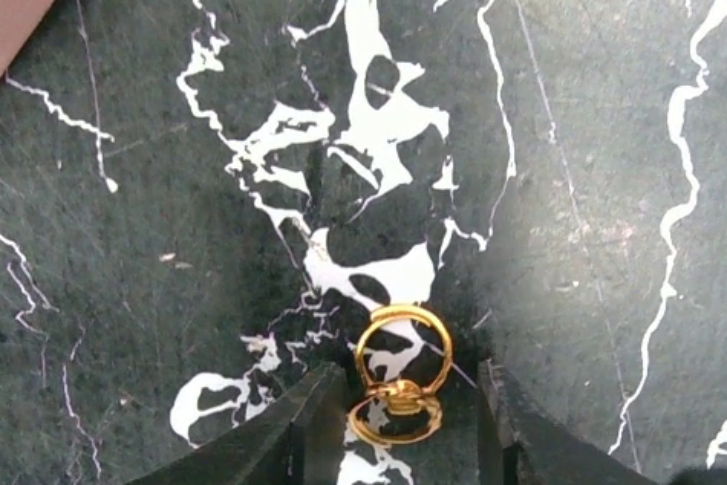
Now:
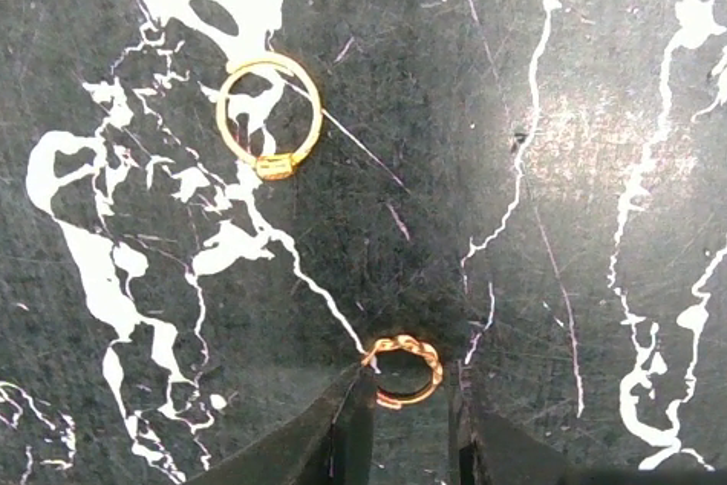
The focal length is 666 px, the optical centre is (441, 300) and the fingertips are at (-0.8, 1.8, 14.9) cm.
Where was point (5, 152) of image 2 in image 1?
[156, 387]
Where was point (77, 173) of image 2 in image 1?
[219, 407]
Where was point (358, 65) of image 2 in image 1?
[493, 332]
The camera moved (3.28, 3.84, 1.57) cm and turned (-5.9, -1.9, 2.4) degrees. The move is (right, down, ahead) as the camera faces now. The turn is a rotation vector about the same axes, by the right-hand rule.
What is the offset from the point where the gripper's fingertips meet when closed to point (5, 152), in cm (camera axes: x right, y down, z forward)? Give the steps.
In image 1: (156, 387)
Lens distortion: small
With the camera's turn undone = (156, 387) rotated by (5.9, 1.9, -2.4) degrees = (187, 328)
Parallax in x = 187 - 5 = 182 px
Pixels from centre = 187 - 441 = -254 px
Depth = (focal length × move right - pixels from centre × move ahead) / parallax = (666 × 3.28 - (-254) × 1.57) / 182 = (2184.48 - (-398.78)) / 182 = 2583.26 / 182 = 14.2 cm
Right of the camera = (x - centre x) × depth / focal length = (5 - 441) × 14.2 / 666 = -9.3 cm
Down from the camera = (y - centre y) × depth / focal length = (152 - 300) × 14.2 / 666 = -3.2 cm
From the fingertips = (right, down, depth) - fingertips = (-9.3, -3.2, 14.2) - (-0.8, 1.8, 14.9) = (-8.5, -5.0, -0.7) cm
If I closed now, would that point be between the fingertips? no
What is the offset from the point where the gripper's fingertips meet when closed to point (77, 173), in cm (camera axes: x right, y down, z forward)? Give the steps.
In image 1: (219, 407)
Lens distortion: small
With the camera's turn undone = (219, 407) rotated by (5.9, 1.9, -2.4) degrees = (249, 345)
Parallax in x = 249 - 77 = 172 px
Pixels from centre = 249 - 441 = -192 px
Depth = (focal length × move right - pixels from centre × move ahead) / parallax = (666 × 3.28 - (-192) × 1.57) / 172 = (2184.48 - (-301.44)) / 172 = 2485.92 / 172 = 14.5 cm
Right of the camera = (x - centre x) × depth / focal length = (77 - 441) × 14.5 / 666 = -7.9 cm
Down from the camera = (y - centre y) × depth / focal length = (173 - 300) × 14.5 / 666 = -2.8 cm
From the fingertips = (right, down, depth) - fingertips = (-7.9, -2.8, 14.5) - (-0.8, 1.8, 14.9) = (-7.1, -4.6, -0.4) cm
If I closed now, would that point be between the fingertips? no
